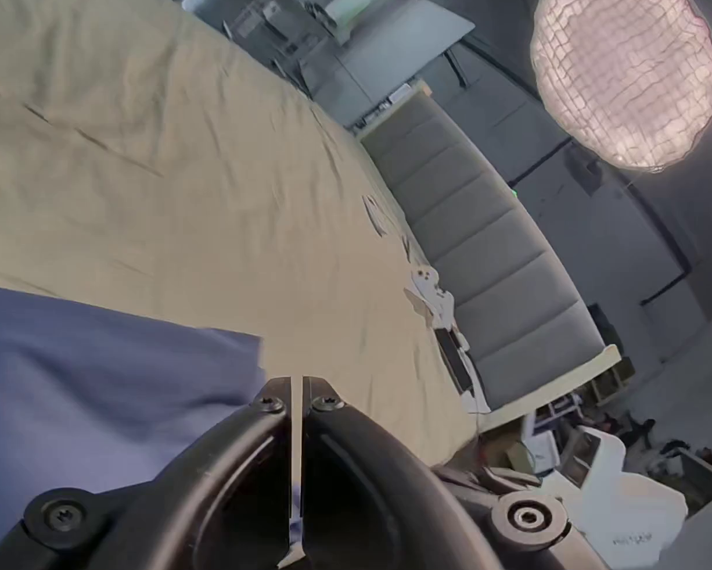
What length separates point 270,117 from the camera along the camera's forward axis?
64.7cm

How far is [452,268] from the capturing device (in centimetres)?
99.8

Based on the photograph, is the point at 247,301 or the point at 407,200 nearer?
the point at 247,301

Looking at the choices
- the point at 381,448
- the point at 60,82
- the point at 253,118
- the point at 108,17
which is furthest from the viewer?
the point at 253,118

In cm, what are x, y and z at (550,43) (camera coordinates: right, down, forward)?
(87.4, -93.8, 98.9)

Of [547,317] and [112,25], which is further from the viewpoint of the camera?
[547,317]

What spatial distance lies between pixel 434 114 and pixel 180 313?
118.8 cm

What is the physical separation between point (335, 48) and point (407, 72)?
5.029 feet

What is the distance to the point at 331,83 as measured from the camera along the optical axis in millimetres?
3193

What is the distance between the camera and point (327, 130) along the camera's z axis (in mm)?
981

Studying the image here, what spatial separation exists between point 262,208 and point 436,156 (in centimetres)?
84.6

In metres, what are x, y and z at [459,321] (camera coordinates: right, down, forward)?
(0.305, 0.110, 0.954)

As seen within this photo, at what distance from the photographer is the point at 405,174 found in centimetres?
115.1

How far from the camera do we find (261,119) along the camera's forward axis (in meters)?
0.59

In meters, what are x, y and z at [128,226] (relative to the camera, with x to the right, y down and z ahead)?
(-0.194, -0.045, 0.233)

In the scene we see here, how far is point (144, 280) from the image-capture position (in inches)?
9.00

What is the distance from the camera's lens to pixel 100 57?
0.27 metres

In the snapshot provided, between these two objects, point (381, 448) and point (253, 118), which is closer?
point (381, 448)

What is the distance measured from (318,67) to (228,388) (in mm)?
4271

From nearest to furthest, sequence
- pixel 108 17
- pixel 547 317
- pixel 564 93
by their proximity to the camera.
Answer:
pixel 108 17, pixel 547 317, pixel 564 93

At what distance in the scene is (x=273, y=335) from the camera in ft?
1.09

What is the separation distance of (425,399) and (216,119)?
0.58 meters

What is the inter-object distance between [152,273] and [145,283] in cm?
1.3
